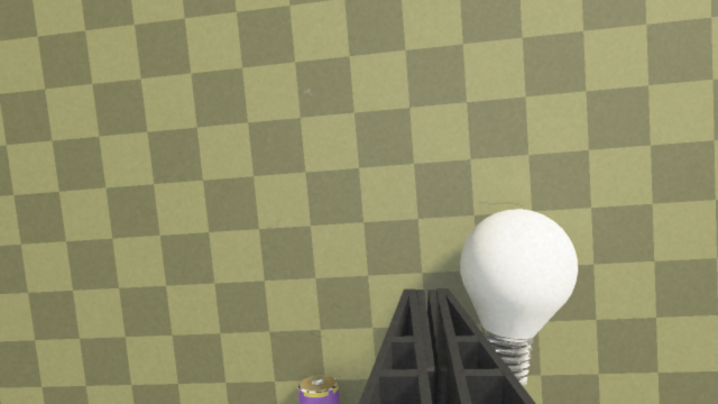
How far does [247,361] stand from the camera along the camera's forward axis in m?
0.161

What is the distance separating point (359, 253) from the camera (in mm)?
153

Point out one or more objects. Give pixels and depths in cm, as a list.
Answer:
- bulb (517,279): 12.3 cm

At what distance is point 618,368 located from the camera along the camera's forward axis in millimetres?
147

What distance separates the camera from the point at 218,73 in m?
0.153

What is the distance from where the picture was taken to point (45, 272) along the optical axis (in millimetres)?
167

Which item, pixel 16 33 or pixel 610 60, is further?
pixel 16 33

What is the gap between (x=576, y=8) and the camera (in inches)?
5.47

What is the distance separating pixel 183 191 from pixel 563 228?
0.099 m

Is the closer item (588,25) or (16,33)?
(588,25)

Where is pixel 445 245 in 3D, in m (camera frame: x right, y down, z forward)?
(0.022, 0.011, 0.150)

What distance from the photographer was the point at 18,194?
16.5 centimetres

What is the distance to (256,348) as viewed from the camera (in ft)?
0.526

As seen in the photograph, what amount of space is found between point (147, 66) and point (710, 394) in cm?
16.5

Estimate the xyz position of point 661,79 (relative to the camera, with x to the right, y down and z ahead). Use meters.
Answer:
(0.071, -0.029, 0.138)

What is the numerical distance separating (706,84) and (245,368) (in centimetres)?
13.6

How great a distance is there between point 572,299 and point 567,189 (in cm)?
2.8
